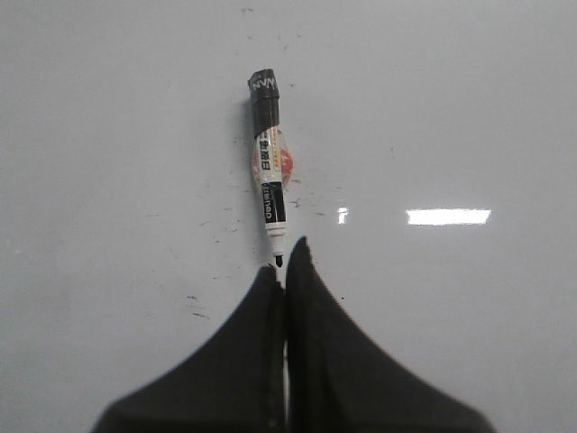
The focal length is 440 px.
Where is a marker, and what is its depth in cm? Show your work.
Pixel: (263, 86)
Edge pixels: (261, 70), (280, 266)
Apparent span = √((280 - 261)² + (266 - 70)²) = 197 px
Actual span ≈ 13.7 cm
Depth = focal length · actual span / apparent span = 440 · 13.7 / 197 = 30.6 cm
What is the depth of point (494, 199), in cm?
32.9
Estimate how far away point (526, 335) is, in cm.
31.5
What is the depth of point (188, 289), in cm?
33.7
